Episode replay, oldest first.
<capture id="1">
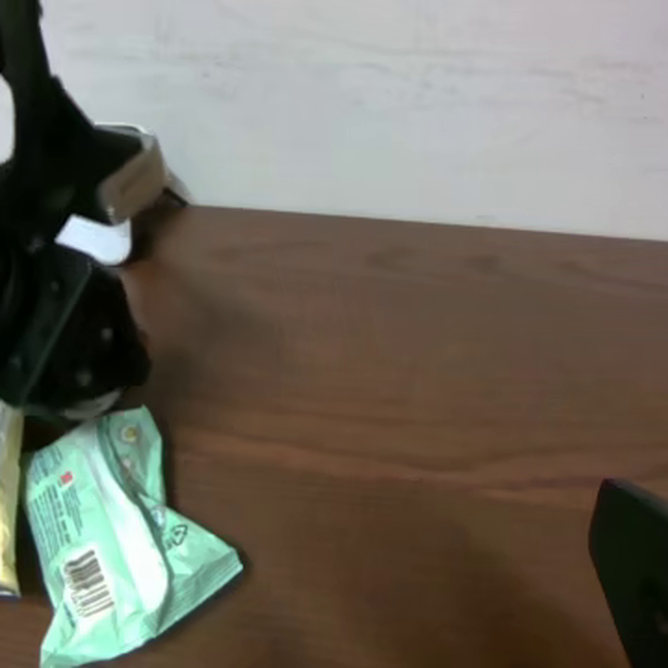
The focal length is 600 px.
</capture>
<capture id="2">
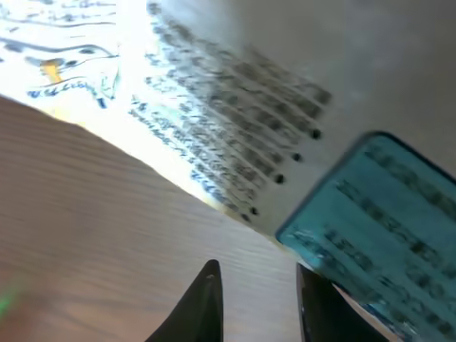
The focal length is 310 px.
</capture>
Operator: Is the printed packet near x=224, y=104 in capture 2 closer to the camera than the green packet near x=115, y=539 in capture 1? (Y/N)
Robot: Y
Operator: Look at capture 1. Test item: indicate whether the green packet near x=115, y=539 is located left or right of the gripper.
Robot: left
